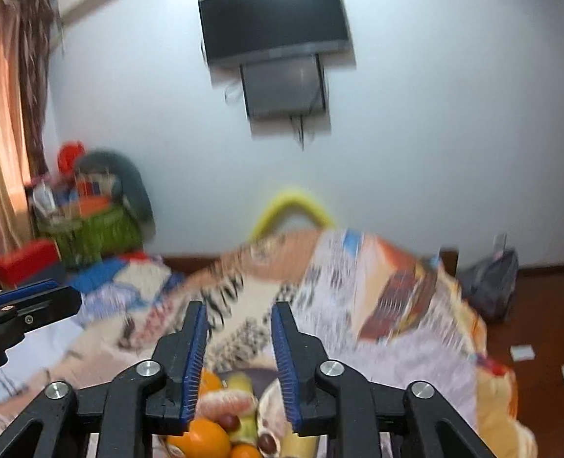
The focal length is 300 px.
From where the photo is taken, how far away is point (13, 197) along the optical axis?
1311 millimetres

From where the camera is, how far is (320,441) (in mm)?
287

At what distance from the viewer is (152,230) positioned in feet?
6.05

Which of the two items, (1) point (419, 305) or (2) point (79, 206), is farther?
(2) point (79, 206)

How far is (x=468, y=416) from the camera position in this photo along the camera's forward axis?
289 millimetres

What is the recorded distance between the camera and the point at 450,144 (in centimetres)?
136.1

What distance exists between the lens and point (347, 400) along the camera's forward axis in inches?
2.67

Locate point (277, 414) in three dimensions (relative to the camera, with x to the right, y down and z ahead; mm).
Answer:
(2, 219, 313)

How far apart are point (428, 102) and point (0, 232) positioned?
8.193 ft

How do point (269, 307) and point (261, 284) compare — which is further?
point (261, 284)

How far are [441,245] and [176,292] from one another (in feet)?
4.69

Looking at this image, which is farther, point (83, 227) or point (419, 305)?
point (83, 227)

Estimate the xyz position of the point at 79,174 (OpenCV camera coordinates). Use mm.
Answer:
(-1267, -363, 1592)

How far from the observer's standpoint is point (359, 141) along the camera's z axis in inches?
57.21

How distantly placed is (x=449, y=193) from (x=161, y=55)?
1.77 m

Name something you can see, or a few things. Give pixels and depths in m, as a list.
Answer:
- wall-mounted black television (274, 29): 1.255 m
- newspaper-print cloth (386, 305): 0.560 m

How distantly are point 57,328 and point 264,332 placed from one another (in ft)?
2.07

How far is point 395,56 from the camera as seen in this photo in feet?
4.15
